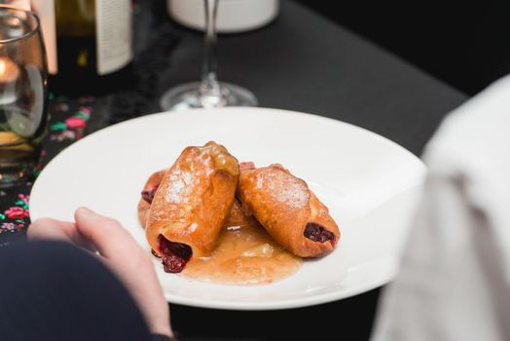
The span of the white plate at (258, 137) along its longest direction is 10 in.
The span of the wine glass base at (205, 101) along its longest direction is 3 in.
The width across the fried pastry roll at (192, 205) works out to 2 in.
